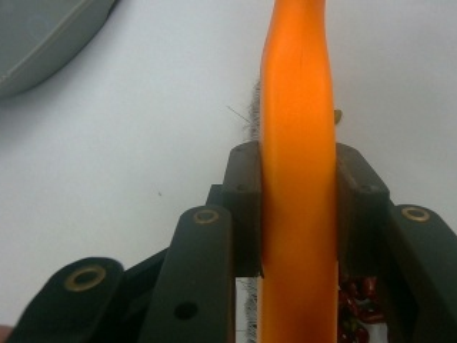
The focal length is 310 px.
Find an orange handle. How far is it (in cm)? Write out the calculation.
Pixel: (297, 283)
Edge pixels: (263, 171), (334, 171)
Size in the image = 334 - 263 = 71 px
Real size ~ 2.0 cm
Depth = focal length * real size / size in the image = 310 * 2.0 / 71 = 8.7 cm
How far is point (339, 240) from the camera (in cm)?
8.5
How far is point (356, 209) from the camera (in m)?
0.075
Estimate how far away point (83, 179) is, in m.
0.187
